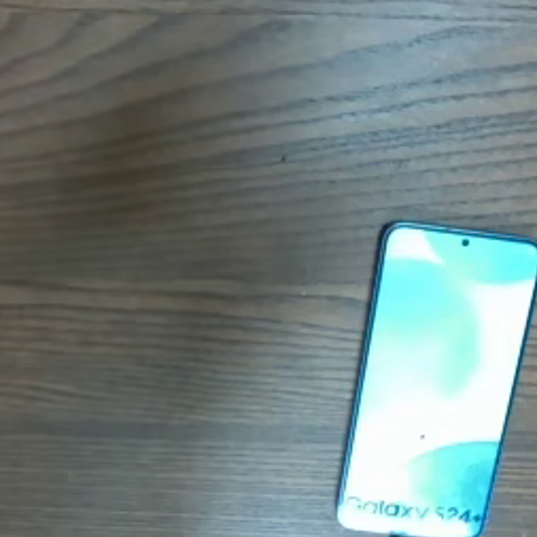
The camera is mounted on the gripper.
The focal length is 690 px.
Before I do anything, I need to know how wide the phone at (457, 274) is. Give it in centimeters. roughly 7.5 cm
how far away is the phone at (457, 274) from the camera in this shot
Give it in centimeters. roughly 31.9 cm
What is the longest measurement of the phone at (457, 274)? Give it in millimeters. roughly 158 mm
